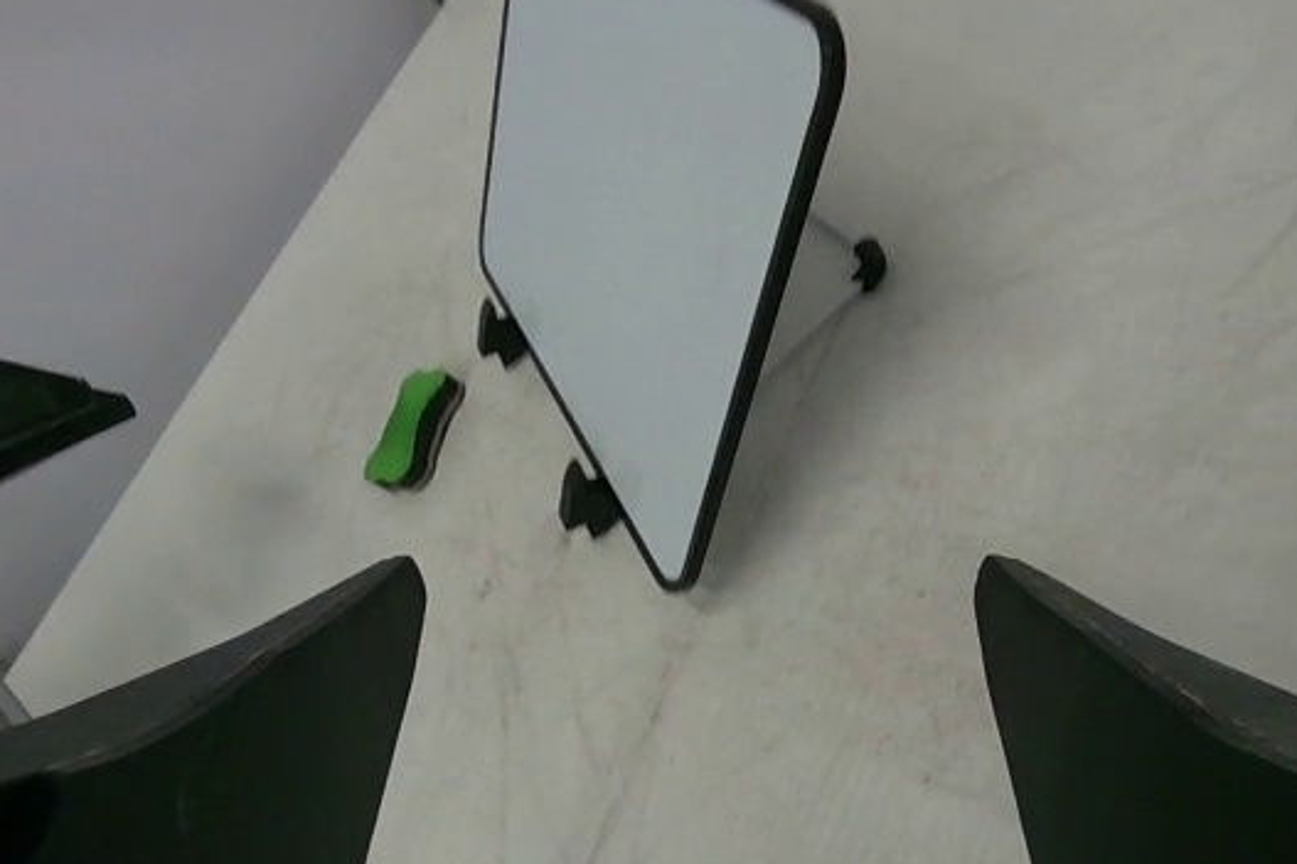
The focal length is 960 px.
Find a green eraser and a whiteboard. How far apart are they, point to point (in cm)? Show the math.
Green eraser: at (431, 397), depth ≈ 53.3 cm
Whiteboard: at (670, 84), depth ≈ 33.1 cm
Offset across the image ≈ 16.7 cm
Depth offset = 53.3 - 33.1 = 20.2 cm
Total distance = √(offset across the image² + depth offset²) = √(16.7² + 20.2²) = 26.2 cm
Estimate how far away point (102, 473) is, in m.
0.79
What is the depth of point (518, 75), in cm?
46.9
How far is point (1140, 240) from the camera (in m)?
0.35
